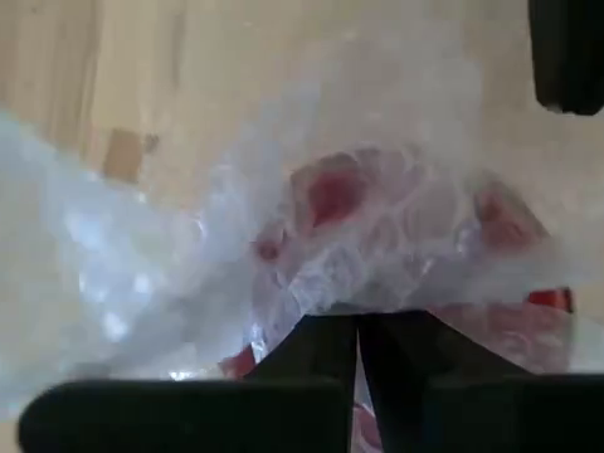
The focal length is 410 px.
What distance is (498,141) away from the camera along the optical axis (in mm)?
192

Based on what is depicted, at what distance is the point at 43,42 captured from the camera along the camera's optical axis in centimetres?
21.7

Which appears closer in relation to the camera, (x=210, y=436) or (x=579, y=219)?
(x=210, y=436)

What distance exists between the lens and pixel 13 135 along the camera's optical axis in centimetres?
22.4

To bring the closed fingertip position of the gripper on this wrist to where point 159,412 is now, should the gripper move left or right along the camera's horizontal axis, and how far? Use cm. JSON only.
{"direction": "left", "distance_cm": 2.7}

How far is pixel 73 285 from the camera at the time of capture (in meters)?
0.228

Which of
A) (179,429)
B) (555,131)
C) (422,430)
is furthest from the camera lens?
(555,131)

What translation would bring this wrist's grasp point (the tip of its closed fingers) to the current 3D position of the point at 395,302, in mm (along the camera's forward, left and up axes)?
(-23, -4, 3)

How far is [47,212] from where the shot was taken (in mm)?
226

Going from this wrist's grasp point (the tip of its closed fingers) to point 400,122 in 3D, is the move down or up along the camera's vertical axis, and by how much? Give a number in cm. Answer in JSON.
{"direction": "up", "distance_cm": 6.9}

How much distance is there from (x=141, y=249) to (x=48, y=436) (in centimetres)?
19.5

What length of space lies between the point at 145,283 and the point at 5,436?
12.9 centimetres

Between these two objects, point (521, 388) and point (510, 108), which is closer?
point (521, 388)

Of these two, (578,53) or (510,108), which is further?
(510,108)

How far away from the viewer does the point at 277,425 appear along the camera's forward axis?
0.111 ft

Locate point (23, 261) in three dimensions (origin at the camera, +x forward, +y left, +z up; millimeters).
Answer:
(230, 153, -19)

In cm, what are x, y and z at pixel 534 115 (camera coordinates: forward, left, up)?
(18.9, -11.1, 5.3)

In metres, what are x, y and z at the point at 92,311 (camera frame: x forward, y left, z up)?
(0.226, 0.114, -0.046)

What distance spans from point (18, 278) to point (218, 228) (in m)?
0.119

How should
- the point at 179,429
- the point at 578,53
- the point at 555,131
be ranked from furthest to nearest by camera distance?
1. the point at 555,131
2. the point at 578,53
3. the point at 179,429

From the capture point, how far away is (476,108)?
0.191m

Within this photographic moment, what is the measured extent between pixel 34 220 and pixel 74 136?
52 millimetres

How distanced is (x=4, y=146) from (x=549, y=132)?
281 millimetres

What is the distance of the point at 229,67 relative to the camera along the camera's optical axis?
0.206 meters

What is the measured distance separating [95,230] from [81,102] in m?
0.068

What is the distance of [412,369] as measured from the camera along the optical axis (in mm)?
60

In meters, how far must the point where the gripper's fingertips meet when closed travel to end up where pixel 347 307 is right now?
0.026
